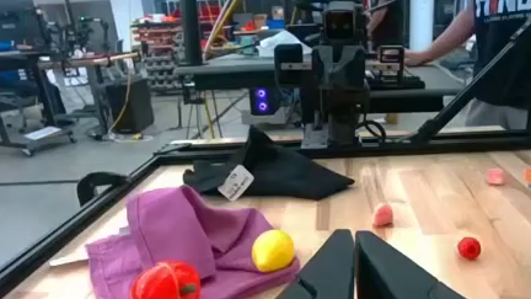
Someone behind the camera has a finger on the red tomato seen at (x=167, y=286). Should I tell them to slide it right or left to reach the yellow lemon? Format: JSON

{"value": "right"}

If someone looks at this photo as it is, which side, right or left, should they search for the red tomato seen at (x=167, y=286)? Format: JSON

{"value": "left"}

